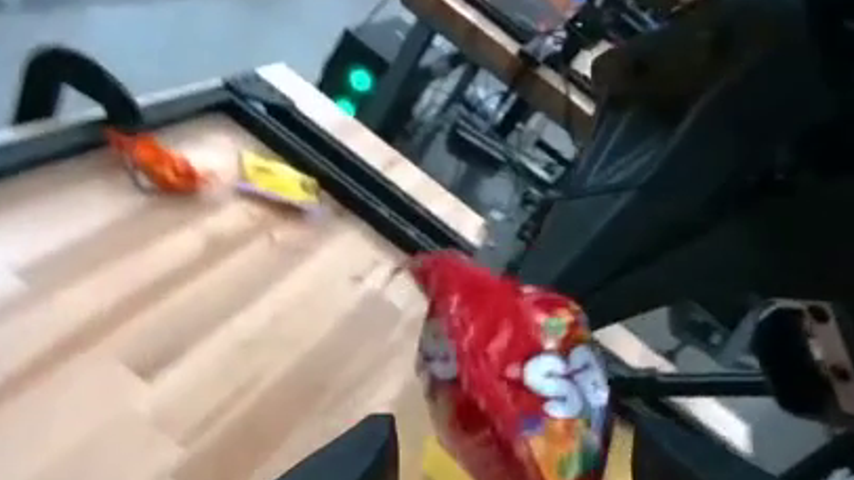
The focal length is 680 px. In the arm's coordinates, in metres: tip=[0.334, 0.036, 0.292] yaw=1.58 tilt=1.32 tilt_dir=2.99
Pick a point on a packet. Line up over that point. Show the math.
Packet: pixel (518, 422)
Spot straight below the gripper: (523, 451)
Error right in the picture ≈ -0.003 m
Error up in the picture ≈ 0.003 m
Picture right, in the arm's axes = (cos(yaw), sin(yaw)) = (cos(1.58), sin(1.58)) = (-0.009, 1.000)
Picture up, in the arm's axes = (-sin(yaw), cos(yaw)) = (-1.000, -0.009)
Move = error right * picture right + error up * picture up = -0.003 * (-0.009, 1.000) + 0.003 * (-1.000, -0.009) = (-0.003, -0.003) m
Target = tip + move = (0.334, 0.036) + (-0.003, -0.003) = (0.331, 0.033) m
Length of the move = sqrt((-0.003)^2 + (-0.003)^2) = 0.004 m
Lined up already (within 0.02 m)? 0.004 < 0.02, so yes
